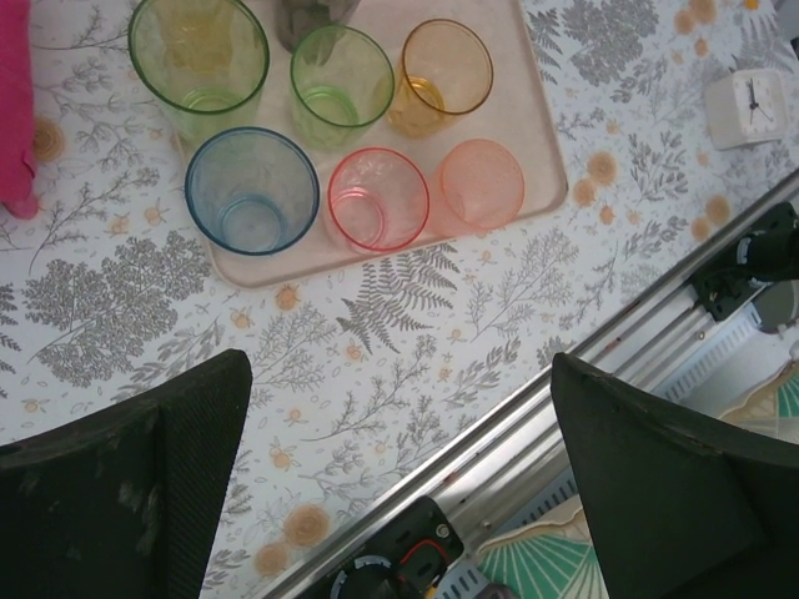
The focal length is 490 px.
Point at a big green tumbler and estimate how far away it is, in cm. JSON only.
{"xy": [199, 53], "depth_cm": 36.7}
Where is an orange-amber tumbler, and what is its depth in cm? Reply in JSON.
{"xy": [446, 69], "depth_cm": 48.8}
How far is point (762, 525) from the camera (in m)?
0.062
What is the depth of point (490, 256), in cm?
51.8
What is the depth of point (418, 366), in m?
0.489
